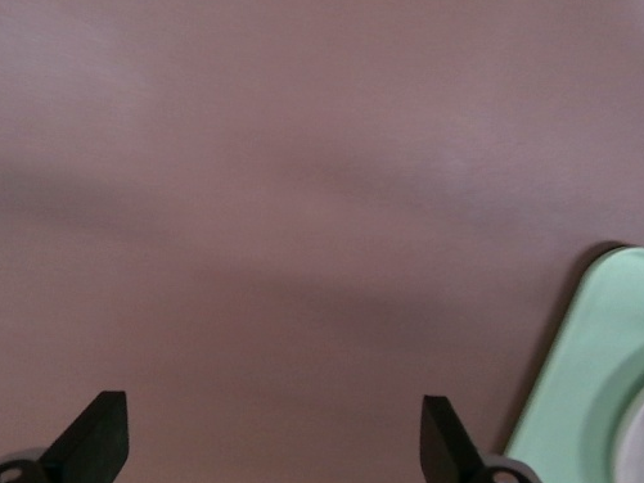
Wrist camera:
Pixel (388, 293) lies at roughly 35.0 cm from the camera.
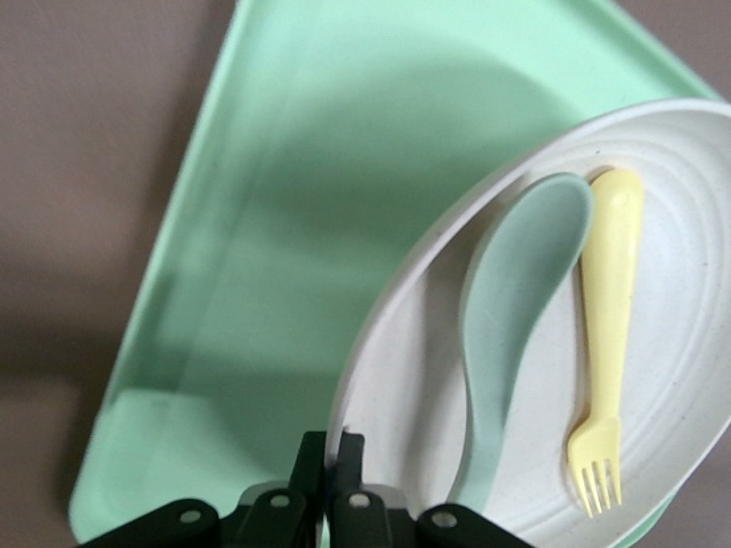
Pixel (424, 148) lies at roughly 18.8 cm from the camera.
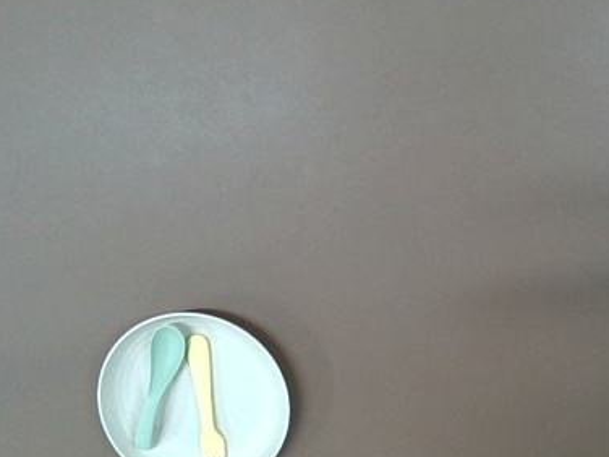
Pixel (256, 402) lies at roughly 65.8 cm from the camera.
